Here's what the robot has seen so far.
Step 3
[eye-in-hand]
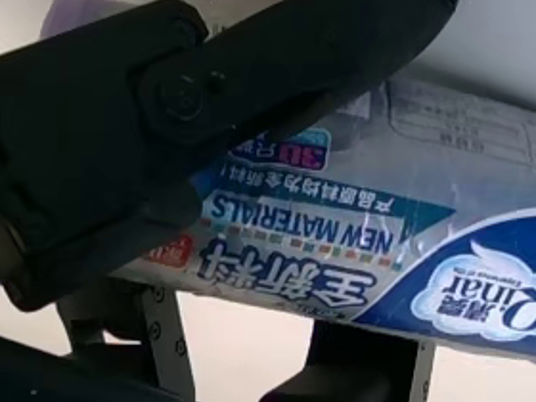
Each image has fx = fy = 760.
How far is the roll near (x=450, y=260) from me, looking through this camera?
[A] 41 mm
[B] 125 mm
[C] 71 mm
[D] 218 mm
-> B
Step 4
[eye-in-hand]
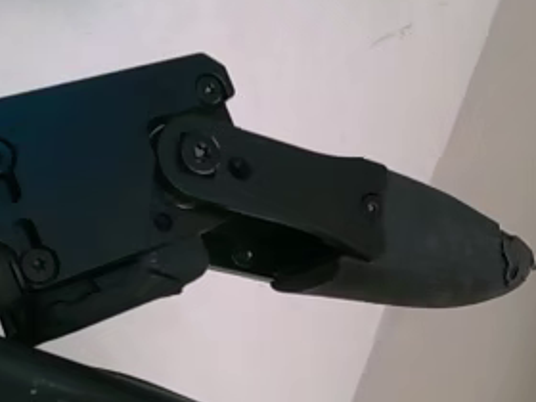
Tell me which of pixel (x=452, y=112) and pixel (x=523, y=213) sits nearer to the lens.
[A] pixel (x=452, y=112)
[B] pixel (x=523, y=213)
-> A
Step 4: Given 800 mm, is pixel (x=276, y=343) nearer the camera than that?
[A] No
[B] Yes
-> B
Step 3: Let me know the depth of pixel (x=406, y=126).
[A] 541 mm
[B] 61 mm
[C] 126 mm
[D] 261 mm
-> C
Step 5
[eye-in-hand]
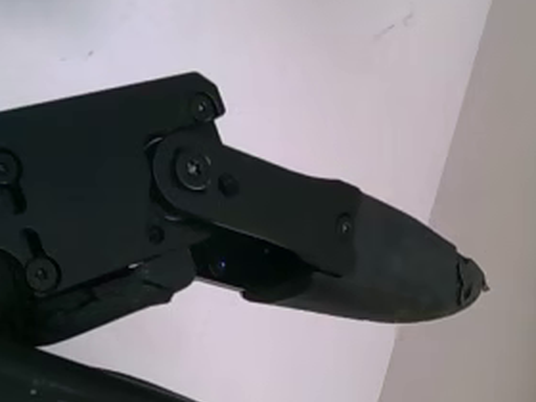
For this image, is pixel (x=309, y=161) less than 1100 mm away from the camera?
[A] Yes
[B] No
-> A
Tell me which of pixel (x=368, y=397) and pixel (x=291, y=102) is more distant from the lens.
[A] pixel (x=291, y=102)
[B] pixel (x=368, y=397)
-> B
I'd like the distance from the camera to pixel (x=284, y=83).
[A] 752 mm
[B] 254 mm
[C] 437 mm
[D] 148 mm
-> C
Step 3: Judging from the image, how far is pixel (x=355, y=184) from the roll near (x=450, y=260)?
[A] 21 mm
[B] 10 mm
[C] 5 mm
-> A
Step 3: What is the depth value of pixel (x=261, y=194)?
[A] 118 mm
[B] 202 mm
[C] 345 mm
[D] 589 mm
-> A
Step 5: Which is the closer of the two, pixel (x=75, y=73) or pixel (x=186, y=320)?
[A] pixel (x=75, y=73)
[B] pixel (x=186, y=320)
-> A
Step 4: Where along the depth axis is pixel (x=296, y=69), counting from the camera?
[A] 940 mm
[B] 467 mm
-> B
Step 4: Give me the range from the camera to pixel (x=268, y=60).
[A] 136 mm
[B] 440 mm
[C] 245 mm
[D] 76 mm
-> B
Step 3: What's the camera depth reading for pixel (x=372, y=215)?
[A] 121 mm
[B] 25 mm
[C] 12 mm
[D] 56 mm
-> A
